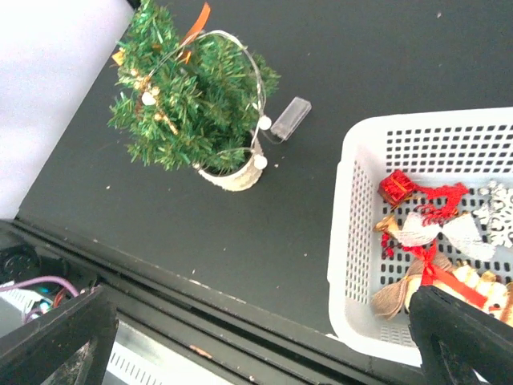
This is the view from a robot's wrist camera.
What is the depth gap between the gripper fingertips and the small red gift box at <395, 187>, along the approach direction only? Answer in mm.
301 millimeters
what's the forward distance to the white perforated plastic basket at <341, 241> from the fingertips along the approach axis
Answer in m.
0.214 meters
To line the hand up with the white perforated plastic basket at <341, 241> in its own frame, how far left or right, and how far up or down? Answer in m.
0.088 meters to the right, then 0.123 meters down
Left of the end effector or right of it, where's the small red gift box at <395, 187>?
right
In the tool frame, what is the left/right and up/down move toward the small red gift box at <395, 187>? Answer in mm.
177 millimeters to the right, then 99 millimeters down
